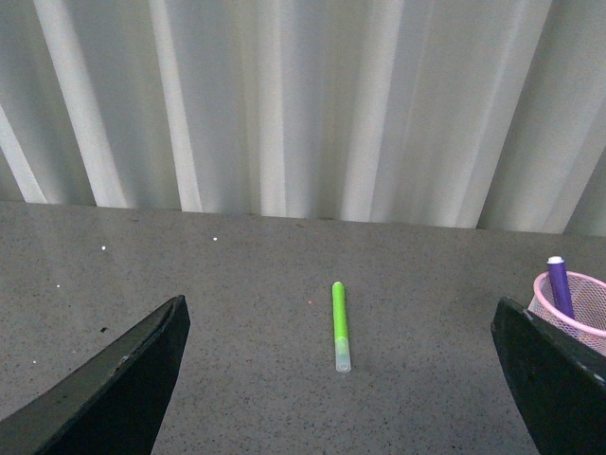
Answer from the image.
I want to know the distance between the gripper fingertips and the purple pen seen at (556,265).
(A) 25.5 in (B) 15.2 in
B
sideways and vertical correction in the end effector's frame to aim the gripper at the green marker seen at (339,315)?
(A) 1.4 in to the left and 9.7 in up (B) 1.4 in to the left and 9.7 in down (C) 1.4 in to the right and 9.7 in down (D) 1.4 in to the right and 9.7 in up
C
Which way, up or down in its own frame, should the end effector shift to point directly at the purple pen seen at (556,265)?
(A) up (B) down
B
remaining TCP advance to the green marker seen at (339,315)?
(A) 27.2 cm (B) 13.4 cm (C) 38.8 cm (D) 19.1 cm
A
